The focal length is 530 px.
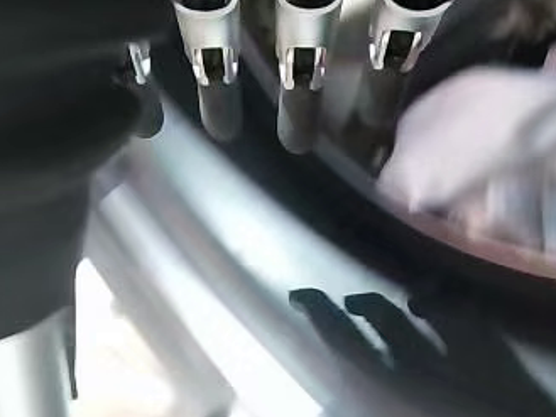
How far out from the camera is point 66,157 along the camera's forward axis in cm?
6.0

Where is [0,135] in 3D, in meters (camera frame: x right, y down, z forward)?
(-0.029, -0.008, 0.055)

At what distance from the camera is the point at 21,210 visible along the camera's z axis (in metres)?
0.061

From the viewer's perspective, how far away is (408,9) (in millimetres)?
135

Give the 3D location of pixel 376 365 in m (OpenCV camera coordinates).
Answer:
(0.037, 0.059, 0.199)

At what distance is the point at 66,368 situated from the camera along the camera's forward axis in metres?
0.081

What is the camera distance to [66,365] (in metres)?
0.081

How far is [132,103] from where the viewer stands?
2.67 inches

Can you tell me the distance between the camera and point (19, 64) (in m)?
0.053

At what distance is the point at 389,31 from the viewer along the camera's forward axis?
0.469 feet

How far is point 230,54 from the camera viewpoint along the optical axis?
0.154 meters
